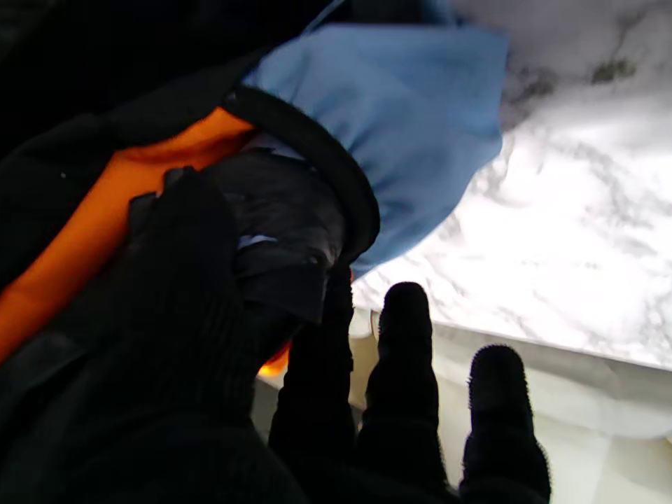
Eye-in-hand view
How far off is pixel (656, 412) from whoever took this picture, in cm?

47.3 centimeters

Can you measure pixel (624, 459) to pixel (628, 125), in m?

0.482 meters

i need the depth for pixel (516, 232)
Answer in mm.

255 millimeters

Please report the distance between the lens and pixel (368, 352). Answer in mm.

703 millimeters

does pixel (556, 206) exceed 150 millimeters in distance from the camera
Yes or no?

Yes

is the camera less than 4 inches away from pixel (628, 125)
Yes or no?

No

